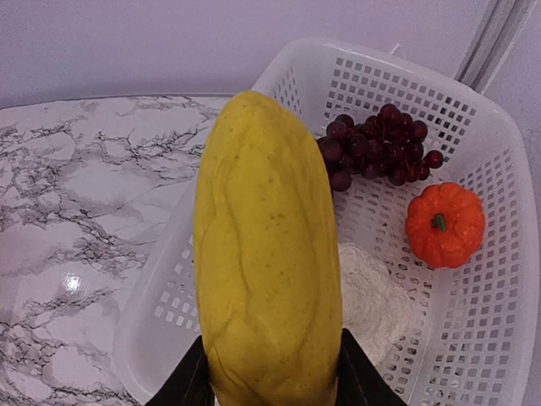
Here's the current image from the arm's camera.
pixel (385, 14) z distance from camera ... 26 cm
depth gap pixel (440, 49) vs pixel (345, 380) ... 21 cm
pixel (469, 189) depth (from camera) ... 27 cm
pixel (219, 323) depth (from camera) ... 7 cm
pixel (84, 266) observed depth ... 27 cm
